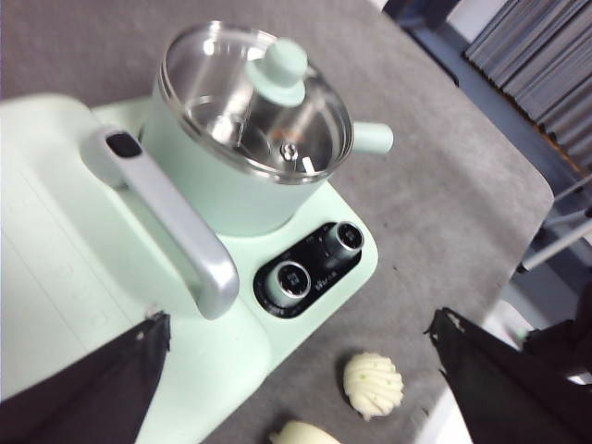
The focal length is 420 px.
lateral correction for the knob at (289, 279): Left by 0.5 inches
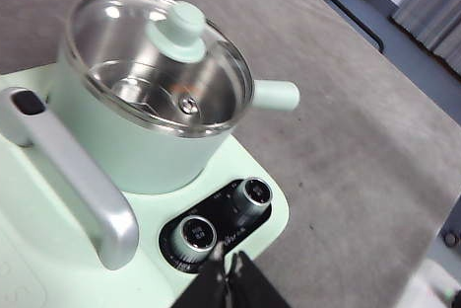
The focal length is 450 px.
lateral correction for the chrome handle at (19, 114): Left by 5.3 inches
